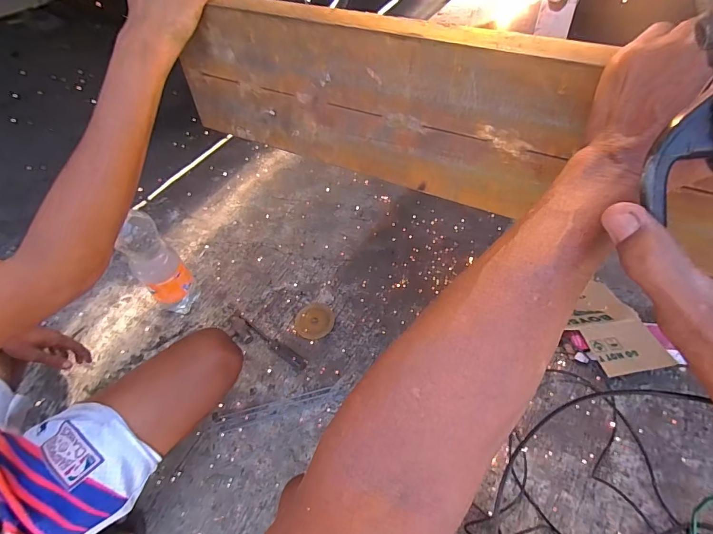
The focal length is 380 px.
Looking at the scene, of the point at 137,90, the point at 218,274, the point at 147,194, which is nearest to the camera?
the point at 137,90

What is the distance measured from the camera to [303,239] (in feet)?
3.662

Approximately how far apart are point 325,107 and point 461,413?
0.329m

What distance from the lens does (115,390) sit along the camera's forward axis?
557 millimetres

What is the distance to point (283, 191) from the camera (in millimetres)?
1246

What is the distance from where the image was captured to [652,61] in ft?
0.746

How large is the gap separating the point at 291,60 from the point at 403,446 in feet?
1.175

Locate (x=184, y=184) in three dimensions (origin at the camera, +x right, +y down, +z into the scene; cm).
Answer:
(-58.4, -28.2, 129.3)

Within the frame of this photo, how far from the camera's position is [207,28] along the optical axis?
39.6cm

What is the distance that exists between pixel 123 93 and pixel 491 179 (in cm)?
37.2

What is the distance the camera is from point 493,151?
1.129ft

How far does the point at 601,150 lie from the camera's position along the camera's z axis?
0.821 ft

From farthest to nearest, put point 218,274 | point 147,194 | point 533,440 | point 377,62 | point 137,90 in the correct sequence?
point 147,194 → point 218,274 → point 533,440 → point 137,90 → point 377,62

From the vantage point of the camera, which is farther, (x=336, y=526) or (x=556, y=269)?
(x=556, y=269)

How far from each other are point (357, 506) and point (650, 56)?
299 millimetres

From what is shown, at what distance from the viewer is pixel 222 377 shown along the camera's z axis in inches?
24.61

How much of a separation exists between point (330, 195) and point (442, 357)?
106.7 cm

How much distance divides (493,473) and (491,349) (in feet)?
2.163

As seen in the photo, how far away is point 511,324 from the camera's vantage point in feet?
0.683

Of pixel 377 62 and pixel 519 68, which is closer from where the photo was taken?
pixel 519 68

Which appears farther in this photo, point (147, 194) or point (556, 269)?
point (147, 194)

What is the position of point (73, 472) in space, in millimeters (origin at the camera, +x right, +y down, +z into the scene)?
(-376, 274, 506)

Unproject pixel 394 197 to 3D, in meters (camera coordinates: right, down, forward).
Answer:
(0.118, -0.216, 1.186)
